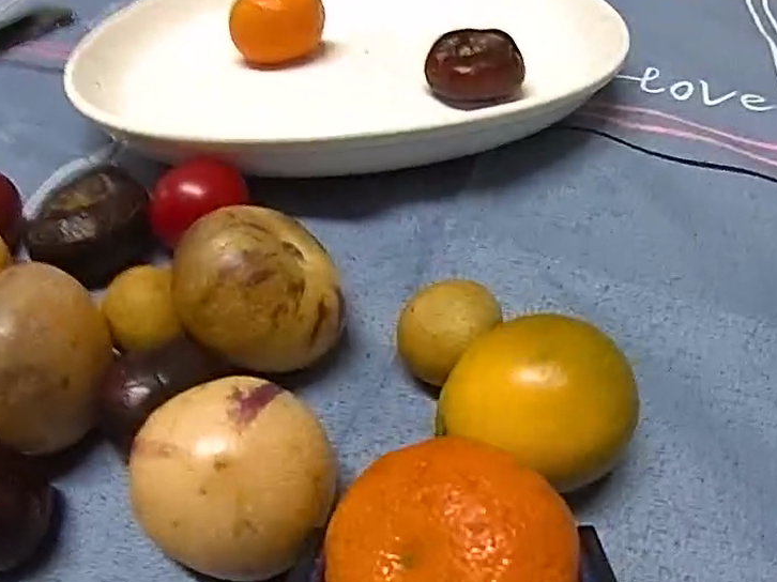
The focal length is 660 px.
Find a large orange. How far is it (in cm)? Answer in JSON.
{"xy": [451, 565], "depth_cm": 9.3}
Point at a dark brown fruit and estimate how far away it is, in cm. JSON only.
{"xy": [472, 66], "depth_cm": 24.1}
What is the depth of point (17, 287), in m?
0.121
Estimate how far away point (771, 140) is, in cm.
25.1
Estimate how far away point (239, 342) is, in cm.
14.2
